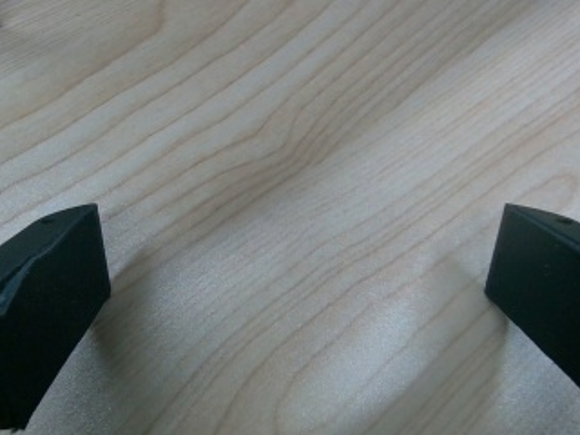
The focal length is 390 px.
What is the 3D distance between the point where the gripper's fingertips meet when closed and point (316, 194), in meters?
0.01

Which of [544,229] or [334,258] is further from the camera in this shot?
[334,258]

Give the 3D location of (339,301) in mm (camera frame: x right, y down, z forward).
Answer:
(12, 21, 97)

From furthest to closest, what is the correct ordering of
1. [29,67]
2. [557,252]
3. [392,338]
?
[29,67] > [392,338] > [557,252]

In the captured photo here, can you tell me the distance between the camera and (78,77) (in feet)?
0.40

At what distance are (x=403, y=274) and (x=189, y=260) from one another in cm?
5.4

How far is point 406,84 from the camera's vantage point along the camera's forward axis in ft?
0.42

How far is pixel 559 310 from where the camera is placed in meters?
0.07

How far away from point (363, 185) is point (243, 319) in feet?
0.16

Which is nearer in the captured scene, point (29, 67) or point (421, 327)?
point (421, 327)

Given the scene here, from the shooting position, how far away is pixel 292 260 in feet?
0.33

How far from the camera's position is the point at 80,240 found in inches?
2.87

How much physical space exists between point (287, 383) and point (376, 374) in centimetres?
2.0

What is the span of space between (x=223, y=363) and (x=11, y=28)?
135 millimetres

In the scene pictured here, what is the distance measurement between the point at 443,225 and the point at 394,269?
0.063 ft

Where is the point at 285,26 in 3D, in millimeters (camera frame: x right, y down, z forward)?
(-2, -67, 137)

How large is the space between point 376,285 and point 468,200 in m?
0.04

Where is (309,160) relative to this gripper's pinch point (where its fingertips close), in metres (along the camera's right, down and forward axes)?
(0.003, -0.018, 0.002)

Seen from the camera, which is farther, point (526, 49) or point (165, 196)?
point (526, 49)

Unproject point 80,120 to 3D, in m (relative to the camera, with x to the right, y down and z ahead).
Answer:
(-0.064, -0.029, 0.115)

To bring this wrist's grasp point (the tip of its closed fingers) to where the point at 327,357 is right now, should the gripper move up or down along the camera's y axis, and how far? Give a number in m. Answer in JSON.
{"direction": "down", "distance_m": 0.030}

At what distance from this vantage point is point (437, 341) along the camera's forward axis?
95 millimetres

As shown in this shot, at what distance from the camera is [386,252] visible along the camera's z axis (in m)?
0.10

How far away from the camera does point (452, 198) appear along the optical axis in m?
0.11

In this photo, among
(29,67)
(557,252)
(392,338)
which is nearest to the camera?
(557,252)

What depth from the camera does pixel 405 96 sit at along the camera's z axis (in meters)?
0.13

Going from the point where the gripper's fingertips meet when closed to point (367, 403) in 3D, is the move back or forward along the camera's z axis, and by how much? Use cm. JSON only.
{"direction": "back", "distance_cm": 2.4}
